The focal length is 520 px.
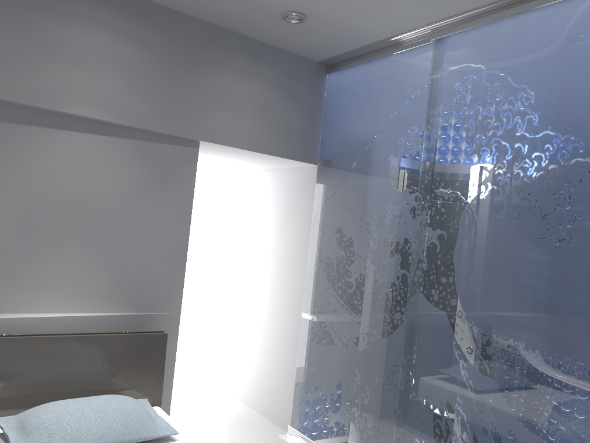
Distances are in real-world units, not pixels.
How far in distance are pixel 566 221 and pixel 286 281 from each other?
223cm

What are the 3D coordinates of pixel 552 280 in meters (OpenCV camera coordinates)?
(1.14, 0.26, 2.29)

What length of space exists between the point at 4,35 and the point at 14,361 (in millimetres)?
1631

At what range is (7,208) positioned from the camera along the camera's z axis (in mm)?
2714

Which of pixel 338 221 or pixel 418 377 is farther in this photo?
pixel 338 221

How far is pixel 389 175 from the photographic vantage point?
3213 millimetres

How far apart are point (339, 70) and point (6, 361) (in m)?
2.75

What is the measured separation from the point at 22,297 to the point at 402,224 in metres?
2.16

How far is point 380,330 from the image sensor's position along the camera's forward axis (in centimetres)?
315

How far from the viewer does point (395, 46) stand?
3.28m

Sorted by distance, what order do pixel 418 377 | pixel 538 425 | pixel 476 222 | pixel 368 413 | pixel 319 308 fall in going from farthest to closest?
pixel 319 308 > pixel 368 413 > pixel 418 377 > pixel 476 222 > pixel 538 425

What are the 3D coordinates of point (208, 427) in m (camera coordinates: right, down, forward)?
(-0.64, 1.51, 3.79)

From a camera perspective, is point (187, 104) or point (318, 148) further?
point (318, 148)

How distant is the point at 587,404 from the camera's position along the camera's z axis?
212 centimetres

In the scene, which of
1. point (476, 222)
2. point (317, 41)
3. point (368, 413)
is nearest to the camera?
point (476, 222)

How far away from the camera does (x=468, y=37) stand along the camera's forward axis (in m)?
2.79

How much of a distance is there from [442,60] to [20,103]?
229cm

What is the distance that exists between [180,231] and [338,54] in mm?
1635

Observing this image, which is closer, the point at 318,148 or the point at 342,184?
the point at 342,184

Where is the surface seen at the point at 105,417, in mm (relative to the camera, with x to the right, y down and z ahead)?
(-868, 899, 2380)

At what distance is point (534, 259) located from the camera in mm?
2365

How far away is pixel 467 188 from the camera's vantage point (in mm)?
2706

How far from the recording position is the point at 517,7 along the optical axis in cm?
256
